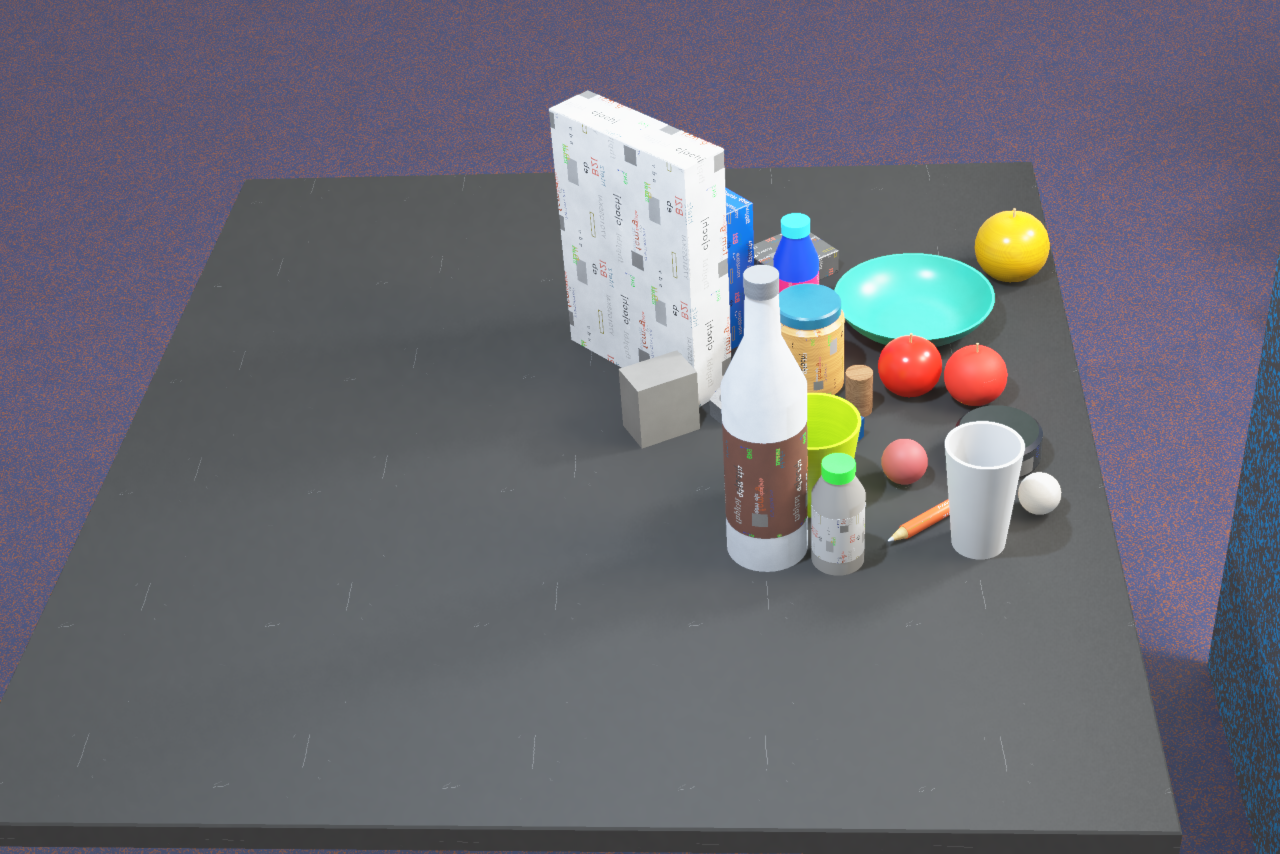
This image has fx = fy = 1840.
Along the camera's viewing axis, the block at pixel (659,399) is 1.84 meters out.
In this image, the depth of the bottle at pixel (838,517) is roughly 1.66 meters.
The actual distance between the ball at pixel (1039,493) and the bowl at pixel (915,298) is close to 0.39 meters.
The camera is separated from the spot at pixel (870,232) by 2.18 meters.
